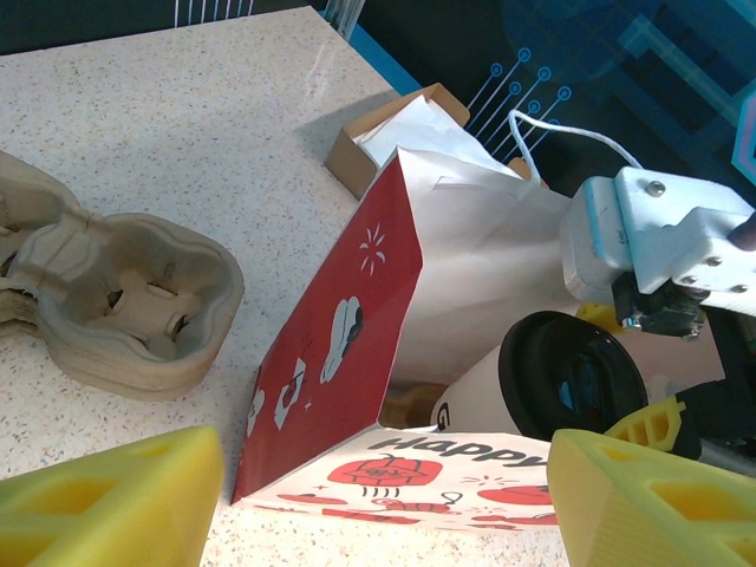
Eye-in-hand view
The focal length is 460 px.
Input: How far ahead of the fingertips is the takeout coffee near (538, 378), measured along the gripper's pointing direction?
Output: Roughly 11.5 centimeters ahead of the tips.
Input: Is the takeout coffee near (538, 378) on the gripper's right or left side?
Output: For the takeout coffee near (538, 378), it's right.
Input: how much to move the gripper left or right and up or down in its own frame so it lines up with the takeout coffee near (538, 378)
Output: Move 7.6 centimeters right and 7.3 centimeters down.
